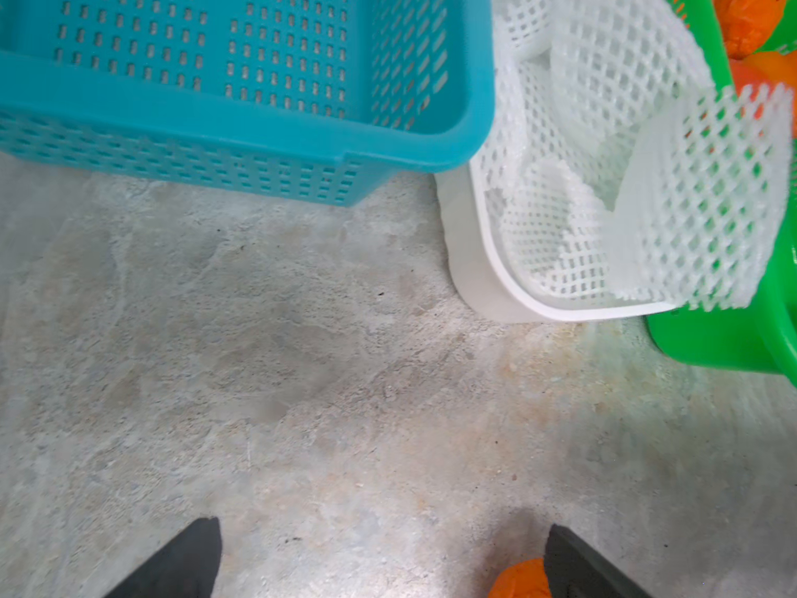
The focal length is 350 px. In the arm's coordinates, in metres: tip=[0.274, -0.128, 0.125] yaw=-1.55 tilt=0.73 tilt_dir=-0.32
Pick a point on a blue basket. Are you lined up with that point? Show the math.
Blue basket: at (375, 73)
Going straight down, the gripper lands at: (332, 466)
Offset right in the picture ≈ 0.018 m
Offset up in the picture ≈ 0.229 m
Picture right, in the arm's axes = (cos(yaw), sin(yaw)) = (cos(-1.55), sin(-1.55)) = (0.021, -1.000)
Picture up, in the arm's axes = (-sin(yaw), cos(yaw)) = (1.000, 0.021)
Move = offset right × picture right + offset up × picture up = 0.018 × (0.021, -1.000) + 0.229 × (1.000, 0.021) = (0.229, -0.013) m
New position = tip + move = (0.274, -0.128) + (0.229, -0.013) = (0.503, -0.141) m
Distance to move = √(0.229² + (-0.013)²) = 0.229 m
Lined up (within 0.02 m)? 0.229 ≥ 0.02, so no
